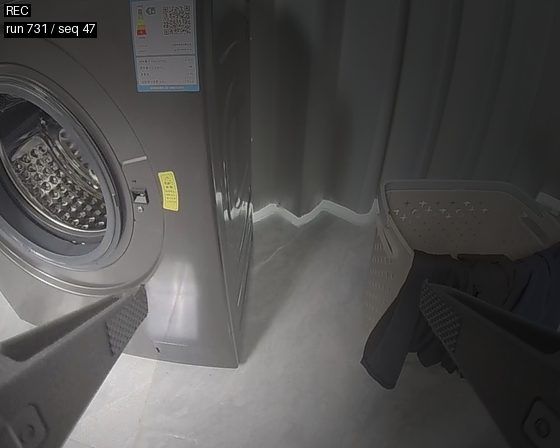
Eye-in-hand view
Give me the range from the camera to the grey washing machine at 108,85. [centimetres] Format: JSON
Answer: {"result_cm": 25.9}
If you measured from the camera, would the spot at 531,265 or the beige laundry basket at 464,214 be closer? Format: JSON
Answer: {"result": "spot at 531,265"}
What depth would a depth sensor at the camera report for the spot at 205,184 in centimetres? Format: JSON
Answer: {"result_cm": 33.4}
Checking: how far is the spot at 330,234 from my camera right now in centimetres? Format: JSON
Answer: {"result_cm": 103.8}
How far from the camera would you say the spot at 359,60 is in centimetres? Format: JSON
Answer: {"result_cm": 77.1}
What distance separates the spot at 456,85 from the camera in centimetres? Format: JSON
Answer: {"result_cm": 82.1}
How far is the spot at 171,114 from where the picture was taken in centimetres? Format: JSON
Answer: {"result_cm": 27.9}
